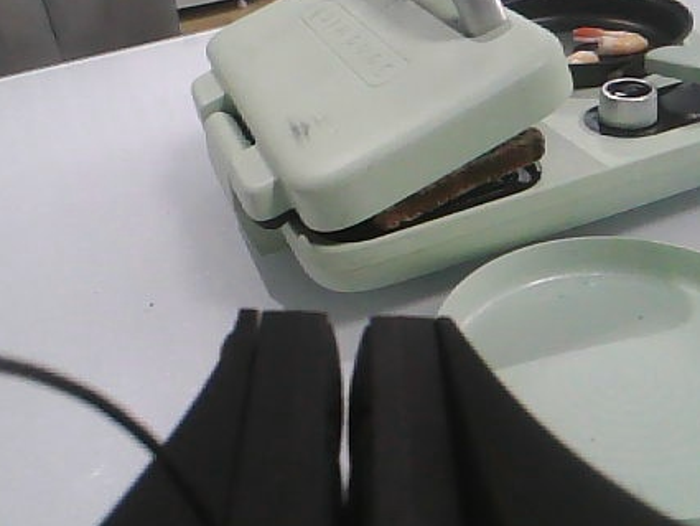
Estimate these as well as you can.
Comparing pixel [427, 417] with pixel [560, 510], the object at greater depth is pixel [427, 417].
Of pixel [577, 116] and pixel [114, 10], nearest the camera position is pixel [577, 116].
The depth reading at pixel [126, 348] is 46.6 cm.
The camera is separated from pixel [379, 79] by 43.9 cm.
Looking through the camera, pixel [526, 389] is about 39.6 cm away.
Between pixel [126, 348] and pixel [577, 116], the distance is 30.4 cm.
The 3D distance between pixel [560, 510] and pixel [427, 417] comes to 2.5 cm.
